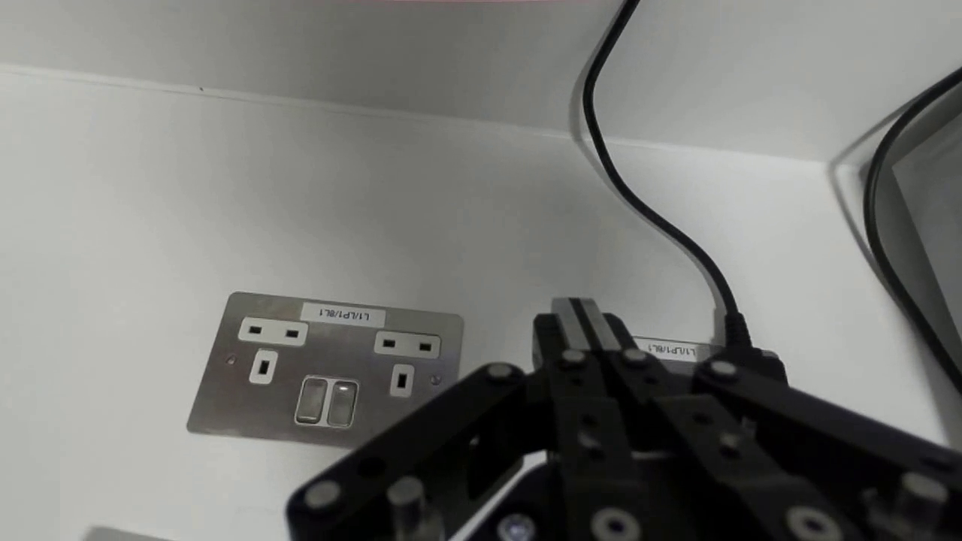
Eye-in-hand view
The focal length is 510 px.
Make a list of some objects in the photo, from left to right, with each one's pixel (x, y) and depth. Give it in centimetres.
- grey panel: [368, 391], 29.8 cm
- grey panel: [681, 358], 32.4 cm
- black power cable: [737, 334], 32.5 cm

